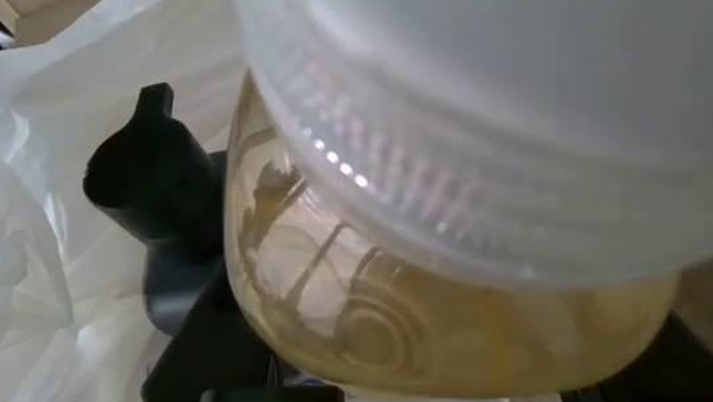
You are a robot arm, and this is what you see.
Input: How far from the camera would you say the bag at (15,178) is?
Output: 18.7 cm
Input: Compute the depth difference, the spot at (102,322) minus the pump bottle at (158,191).
Output: 9.6 cm
Input: Which one's further back, the spot at (4,293) or the spot at (229,64)?
Output: the spot at (229,64)
Input: the depth at the spot at (54,102)?
Output: 20.4 cm
Input: What depth does the camera see the spot at (72,60) at?
Output: 19.6 cm
Input: Depth of the spot at (122,81) from the viewer?
Output: 21.0 cm
Input: What's the z-distance of the spot at (83,355) from the camera?
Output: 19.8 cm
